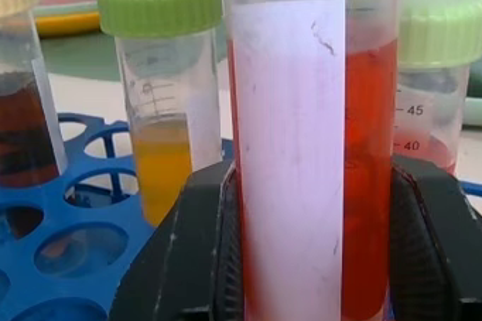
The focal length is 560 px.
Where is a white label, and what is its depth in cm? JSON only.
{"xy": [289, 44], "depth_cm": 7.7}
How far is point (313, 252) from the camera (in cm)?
8.6
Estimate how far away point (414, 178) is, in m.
0.089
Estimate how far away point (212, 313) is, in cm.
6.5
